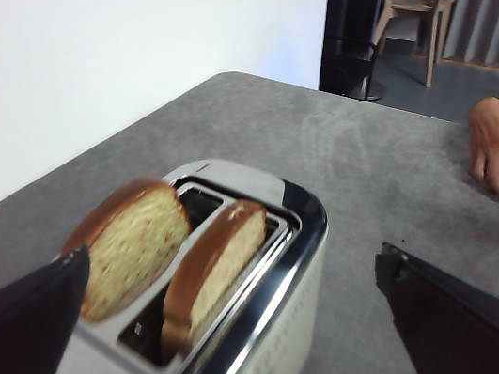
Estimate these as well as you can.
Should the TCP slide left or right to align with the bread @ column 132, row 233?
left
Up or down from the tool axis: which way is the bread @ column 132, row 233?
down
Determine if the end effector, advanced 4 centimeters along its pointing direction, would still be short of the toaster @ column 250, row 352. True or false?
True.
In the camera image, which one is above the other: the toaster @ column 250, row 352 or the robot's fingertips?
The robot's fingertips.
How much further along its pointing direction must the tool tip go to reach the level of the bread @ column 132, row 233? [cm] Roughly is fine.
15
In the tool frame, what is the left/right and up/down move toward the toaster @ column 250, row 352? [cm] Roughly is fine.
1 to the right / 12 down
